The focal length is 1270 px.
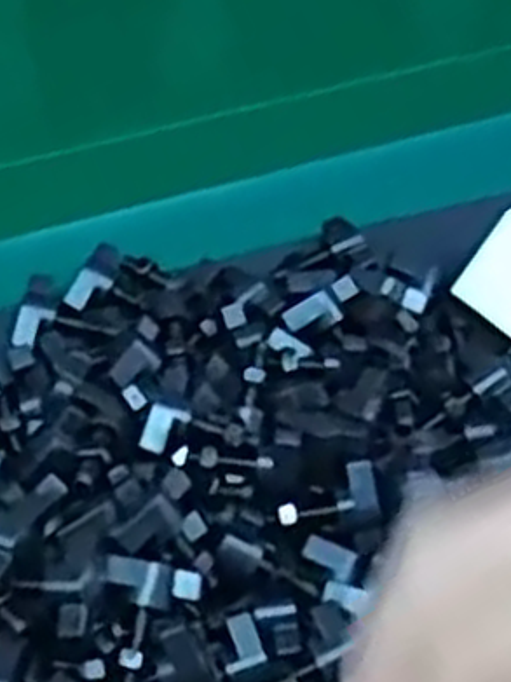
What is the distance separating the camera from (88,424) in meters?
0.351

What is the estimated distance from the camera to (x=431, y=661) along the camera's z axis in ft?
0.669

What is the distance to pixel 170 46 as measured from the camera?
559 millimetres

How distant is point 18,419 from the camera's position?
1.217 feet

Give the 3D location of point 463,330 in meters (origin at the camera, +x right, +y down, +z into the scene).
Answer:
(0.065, -0.004, 0.407)

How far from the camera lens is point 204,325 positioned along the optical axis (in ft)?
1.308

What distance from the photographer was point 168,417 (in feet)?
1.151

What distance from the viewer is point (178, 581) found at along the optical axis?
1.096 ft

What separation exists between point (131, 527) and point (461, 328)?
13.2 cm

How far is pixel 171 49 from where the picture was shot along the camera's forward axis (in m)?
0.559

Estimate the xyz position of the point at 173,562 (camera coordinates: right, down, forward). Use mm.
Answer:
(-22, 58, 341)

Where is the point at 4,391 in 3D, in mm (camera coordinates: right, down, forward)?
(-74, 15, 373)

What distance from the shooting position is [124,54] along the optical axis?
1.818 ft
